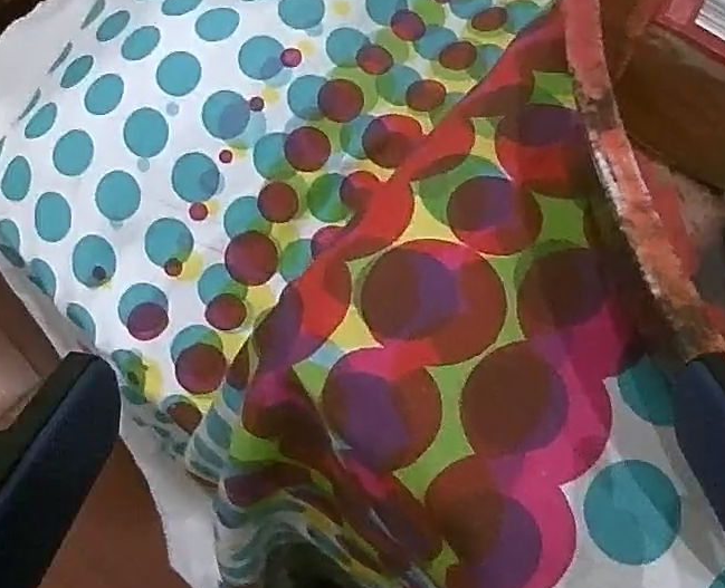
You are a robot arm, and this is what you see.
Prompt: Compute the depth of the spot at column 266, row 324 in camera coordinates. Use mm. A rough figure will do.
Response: 177 mm

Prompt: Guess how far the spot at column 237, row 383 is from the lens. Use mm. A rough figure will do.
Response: 199 mm

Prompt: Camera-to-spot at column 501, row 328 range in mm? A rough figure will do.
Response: 163 mm

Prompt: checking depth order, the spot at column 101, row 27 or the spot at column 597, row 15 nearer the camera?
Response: the spot at column 597, row 15

